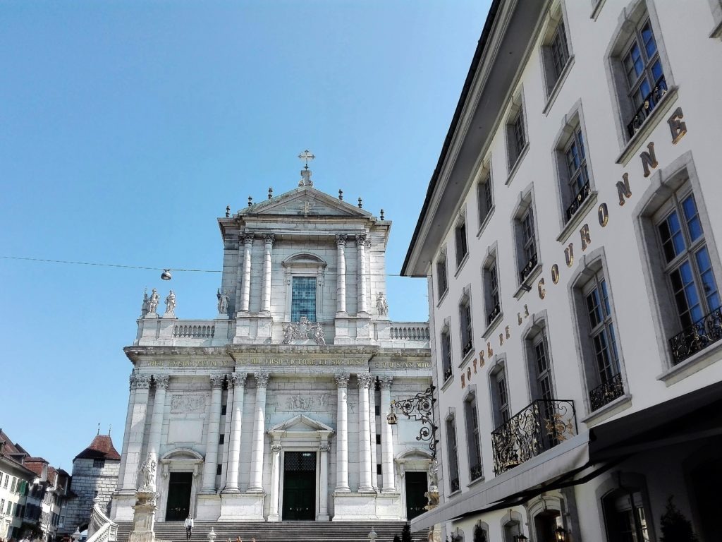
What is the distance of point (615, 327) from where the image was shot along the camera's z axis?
9.94 m

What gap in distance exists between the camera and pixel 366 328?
131 ft

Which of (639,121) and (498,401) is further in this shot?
(498,401)

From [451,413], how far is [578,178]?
9.06 m

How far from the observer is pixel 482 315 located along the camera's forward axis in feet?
54.6

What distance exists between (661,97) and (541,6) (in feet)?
17.9

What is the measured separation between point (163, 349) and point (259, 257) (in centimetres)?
818

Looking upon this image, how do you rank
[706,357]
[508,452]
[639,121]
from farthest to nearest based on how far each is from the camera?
[508,452] → [639,121] → [706,357]

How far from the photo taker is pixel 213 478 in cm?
3619

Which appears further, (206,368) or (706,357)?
(206,368)

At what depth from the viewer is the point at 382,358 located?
1545 inches

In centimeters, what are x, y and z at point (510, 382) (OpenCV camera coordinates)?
(320, 239, 1429)

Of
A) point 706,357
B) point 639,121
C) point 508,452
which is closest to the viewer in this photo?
point 706,357

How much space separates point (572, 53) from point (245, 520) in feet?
96.9

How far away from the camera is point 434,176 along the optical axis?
19344 millimetres

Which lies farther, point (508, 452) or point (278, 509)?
point (278, 509)

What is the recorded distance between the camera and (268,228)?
42656 millimetres

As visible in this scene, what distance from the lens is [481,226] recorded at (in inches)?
679

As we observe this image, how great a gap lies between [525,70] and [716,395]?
1036 cm

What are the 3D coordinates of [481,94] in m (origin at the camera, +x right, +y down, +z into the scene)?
(2.86, -4.20, 15.89)

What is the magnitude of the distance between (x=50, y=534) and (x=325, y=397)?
142 ft

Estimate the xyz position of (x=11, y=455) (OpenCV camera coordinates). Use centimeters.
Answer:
(-3255, 1718, 6231)

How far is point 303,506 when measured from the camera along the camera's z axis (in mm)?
36312
